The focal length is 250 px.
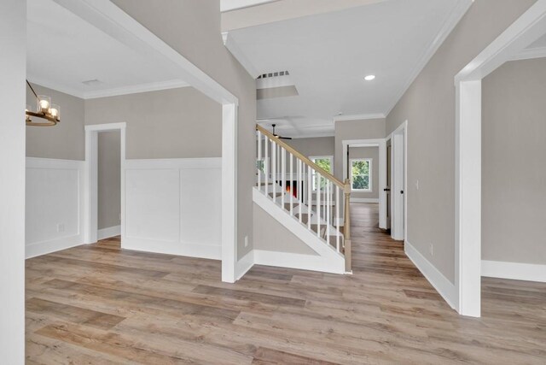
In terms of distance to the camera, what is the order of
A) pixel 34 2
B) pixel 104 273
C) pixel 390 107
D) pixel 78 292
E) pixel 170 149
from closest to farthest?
pixel 34 2 → pixel 78 292 → pixel 104 273 → pixel 170 149 → pixel 390 107

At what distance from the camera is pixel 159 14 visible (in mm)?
1605

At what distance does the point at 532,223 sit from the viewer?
276 cm

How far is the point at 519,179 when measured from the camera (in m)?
2.80

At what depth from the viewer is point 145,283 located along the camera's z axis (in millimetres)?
2730

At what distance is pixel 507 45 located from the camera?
1.51m

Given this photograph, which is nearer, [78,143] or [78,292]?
[78,292]

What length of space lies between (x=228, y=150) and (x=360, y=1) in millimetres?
1783

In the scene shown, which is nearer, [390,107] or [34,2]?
[34,2]

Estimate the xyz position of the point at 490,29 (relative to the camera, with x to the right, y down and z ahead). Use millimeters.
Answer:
(1453, -1018, 1659)

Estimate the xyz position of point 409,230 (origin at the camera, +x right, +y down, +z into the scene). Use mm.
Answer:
(1946, 679, 3539)

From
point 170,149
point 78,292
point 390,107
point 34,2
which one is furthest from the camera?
point 390,107

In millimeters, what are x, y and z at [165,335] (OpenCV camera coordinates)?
(-797, 1128, 1839)

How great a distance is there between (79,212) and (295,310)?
4022 millimetres

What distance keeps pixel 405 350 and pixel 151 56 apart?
2.58 m

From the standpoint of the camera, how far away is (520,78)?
2764mm

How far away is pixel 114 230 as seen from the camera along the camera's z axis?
4.79 metres

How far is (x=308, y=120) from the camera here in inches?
243

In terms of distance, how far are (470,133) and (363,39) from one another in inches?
52.8

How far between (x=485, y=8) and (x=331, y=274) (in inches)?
106

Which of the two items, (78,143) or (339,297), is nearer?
(339,297)

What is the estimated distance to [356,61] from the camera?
2969 mm

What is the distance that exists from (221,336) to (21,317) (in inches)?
50.3
